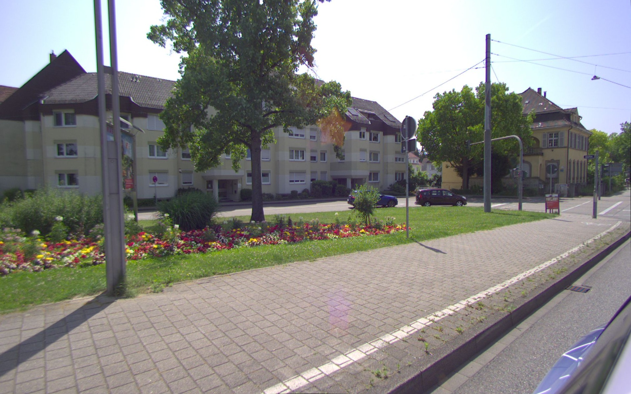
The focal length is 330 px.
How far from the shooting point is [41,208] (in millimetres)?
7466

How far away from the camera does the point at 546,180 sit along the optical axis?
142 feet

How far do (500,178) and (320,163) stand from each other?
2284 centimetres

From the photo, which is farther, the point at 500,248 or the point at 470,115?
the point at 470,115

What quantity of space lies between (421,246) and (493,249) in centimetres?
167

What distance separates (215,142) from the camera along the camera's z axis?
17.1 meters

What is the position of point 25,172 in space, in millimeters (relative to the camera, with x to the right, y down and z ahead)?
(-31829, -2208, 36340)

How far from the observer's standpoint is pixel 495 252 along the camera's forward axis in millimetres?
7161

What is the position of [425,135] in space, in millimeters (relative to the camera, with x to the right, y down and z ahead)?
(14944, -7289, 42699)

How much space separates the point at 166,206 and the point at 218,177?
25.0 metres

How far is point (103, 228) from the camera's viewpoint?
8.19 metres

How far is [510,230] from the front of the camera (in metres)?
10.7

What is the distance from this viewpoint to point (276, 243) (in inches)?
297

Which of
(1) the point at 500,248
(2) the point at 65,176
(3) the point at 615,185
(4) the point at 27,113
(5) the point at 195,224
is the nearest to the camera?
(1) the point at 500,248

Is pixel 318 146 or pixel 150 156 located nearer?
pixel 150 156

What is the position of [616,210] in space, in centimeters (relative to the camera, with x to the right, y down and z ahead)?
(2024, 109, 2165)

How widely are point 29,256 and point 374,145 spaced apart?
43167 millimetres

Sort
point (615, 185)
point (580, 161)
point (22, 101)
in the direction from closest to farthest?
point (22, 101) → point (615, 185) → point (580, 161)

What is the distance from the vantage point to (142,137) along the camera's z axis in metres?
31.6

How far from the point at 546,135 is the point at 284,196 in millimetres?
36204

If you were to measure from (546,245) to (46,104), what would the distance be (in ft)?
126

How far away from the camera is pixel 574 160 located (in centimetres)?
4411

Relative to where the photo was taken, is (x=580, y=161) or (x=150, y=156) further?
(x=580, y=161)
